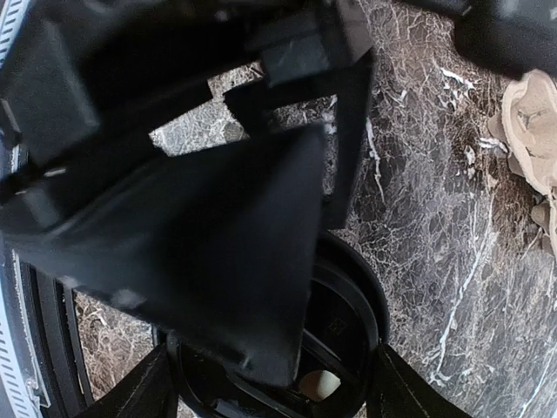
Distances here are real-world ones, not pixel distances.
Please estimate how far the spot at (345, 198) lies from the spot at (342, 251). 33 millimetres
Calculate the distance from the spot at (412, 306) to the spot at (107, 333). 256 millimetres
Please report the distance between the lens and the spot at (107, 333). 206 millimetres
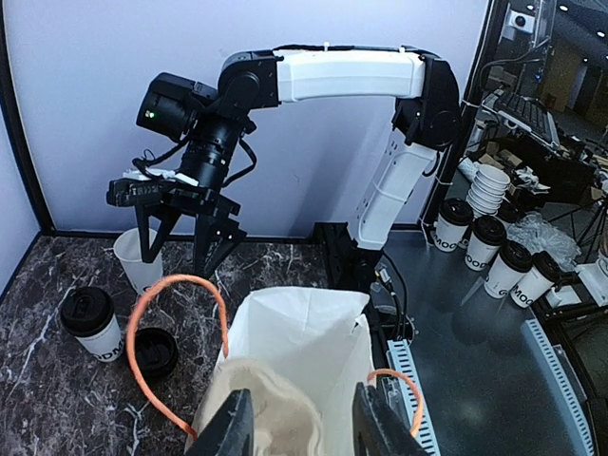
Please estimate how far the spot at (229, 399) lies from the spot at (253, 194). 665 millimetres
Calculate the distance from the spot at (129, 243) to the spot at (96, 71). 355 millimetres
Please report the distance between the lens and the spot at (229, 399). 81 millimetres
